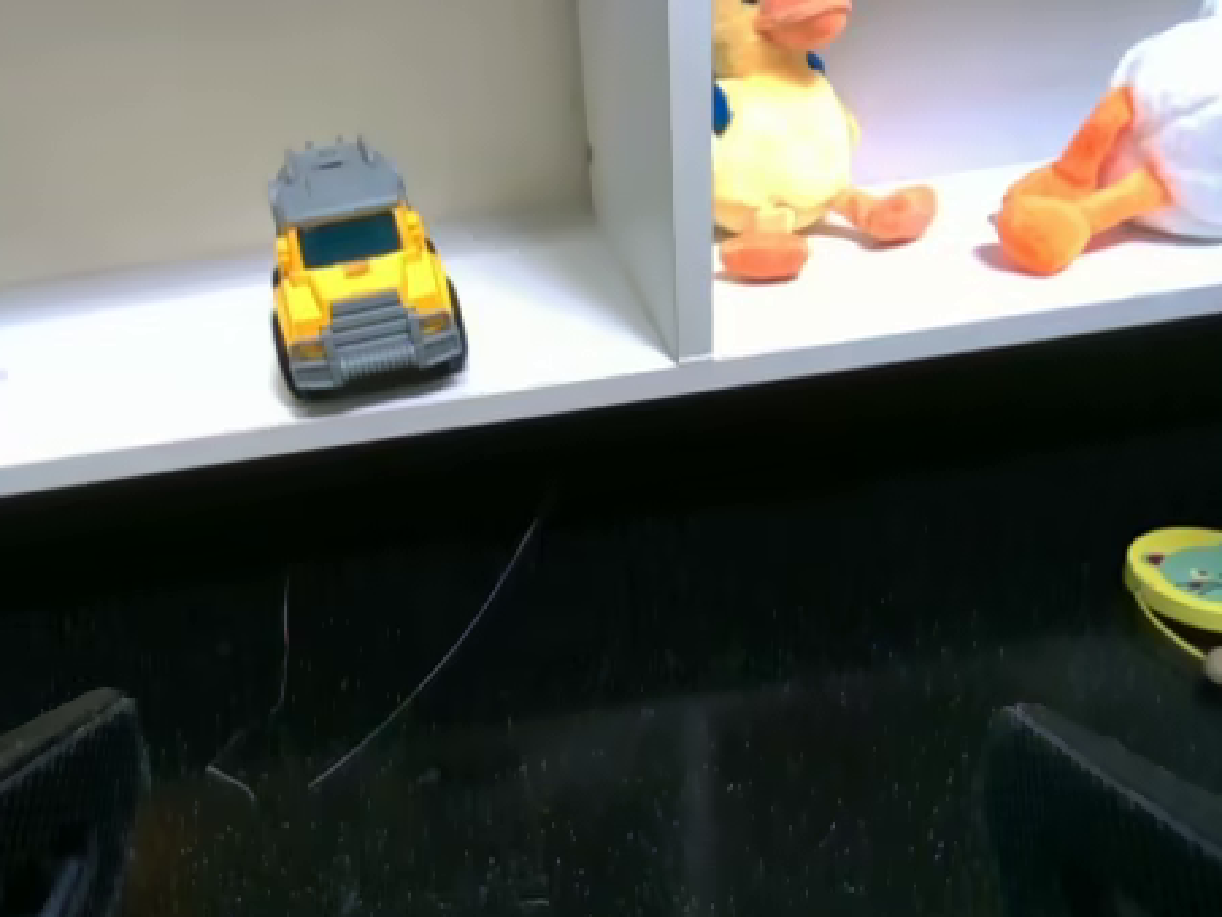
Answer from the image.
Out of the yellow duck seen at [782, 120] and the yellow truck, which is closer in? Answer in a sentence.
The yellow truck is in front.
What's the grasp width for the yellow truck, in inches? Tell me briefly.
Around 2.2 in across.
